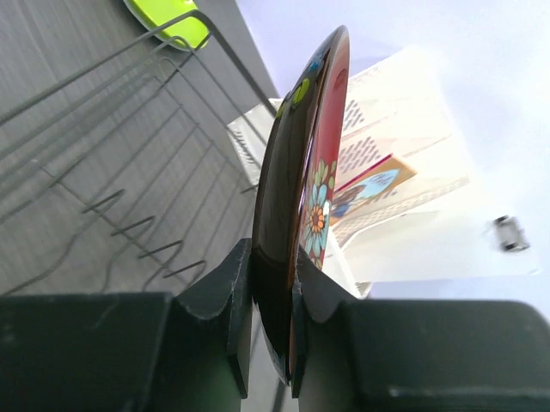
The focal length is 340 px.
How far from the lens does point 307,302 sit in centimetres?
7.5

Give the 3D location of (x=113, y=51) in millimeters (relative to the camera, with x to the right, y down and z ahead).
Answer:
(-188, -179, 387)

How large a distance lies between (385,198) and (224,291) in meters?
0.639

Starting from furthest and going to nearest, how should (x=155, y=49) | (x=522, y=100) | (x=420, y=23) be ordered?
(x=420, y=23) → (x=522, y=100) → (x=155, y=49)

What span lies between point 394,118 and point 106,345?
26.65 inches

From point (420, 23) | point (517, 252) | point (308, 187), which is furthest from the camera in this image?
point (420, 23)

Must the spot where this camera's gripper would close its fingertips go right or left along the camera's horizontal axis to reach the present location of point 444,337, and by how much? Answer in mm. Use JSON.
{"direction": "right", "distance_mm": 19}

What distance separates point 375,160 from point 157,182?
447mm

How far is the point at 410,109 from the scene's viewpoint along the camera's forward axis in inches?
24.46

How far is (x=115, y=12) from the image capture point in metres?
0.412

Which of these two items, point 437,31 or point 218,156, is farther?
point 437,31

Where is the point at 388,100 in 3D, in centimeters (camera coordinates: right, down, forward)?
(21.3, -19.9, 63.5)

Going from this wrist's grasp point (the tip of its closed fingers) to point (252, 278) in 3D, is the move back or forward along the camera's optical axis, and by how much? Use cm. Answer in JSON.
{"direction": "back", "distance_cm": 3.7}

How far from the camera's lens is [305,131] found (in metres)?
0.106

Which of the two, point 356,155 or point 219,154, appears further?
point 356,155

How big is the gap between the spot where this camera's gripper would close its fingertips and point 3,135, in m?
0.256

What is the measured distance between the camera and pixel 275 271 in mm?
108

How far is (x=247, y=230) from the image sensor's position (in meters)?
0.472

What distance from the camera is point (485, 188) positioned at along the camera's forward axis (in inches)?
23.58

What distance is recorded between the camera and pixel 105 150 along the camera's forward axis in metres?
0.336

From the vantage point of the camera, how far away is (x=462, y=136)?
23.52 inches

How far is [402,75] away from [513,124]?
203mm

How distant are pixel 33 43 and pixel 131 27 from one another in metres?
0.143

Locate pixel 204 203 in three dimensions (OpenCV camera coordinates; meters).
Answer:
(-0.090, -0.002, 0.424)

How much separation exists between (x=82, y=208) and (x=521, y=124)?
0.649m

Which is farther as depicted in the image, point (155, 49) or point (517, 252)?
point (517, 252)

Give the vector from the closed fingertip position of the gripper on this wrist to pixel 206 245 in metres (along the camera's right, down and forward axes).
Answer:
(-0.080, 0.030, 0.253)
